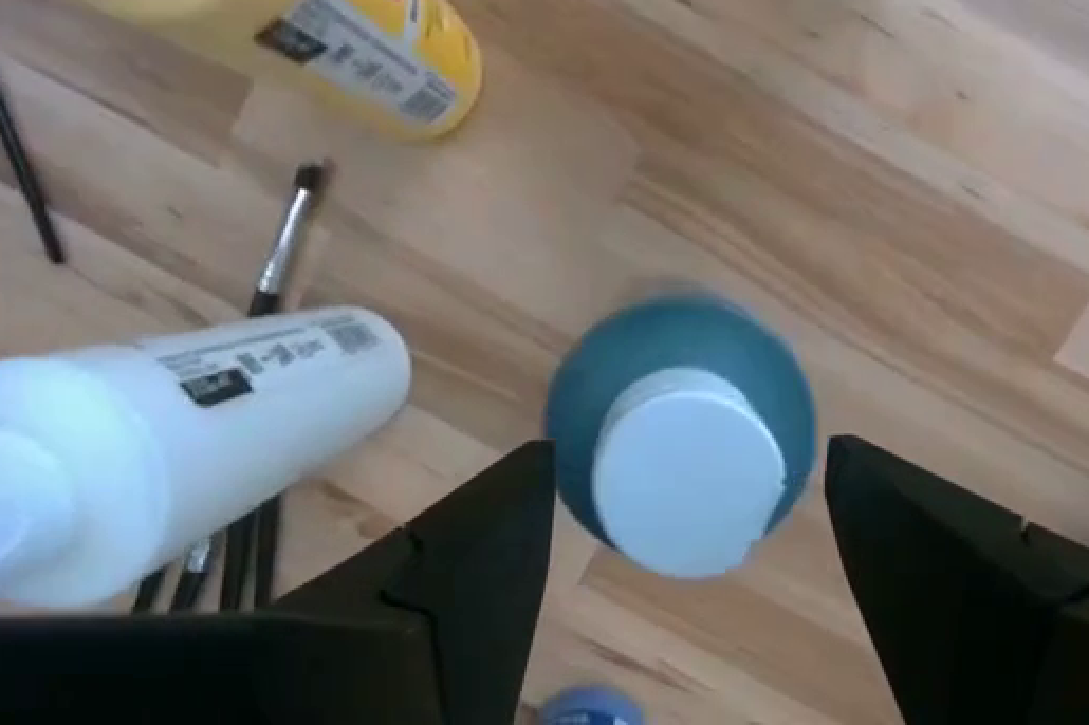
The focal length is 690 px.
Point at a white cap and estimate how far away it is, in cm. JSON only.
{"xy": [688, 474], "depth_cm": 9.3}
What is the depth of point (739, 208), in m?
0.248
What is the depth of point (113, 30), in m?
0.246
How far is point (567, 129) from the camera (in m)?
0.246
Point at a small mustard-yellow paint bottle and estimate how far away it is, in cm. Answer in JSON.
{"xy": [343, 28], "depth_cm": 14.6}
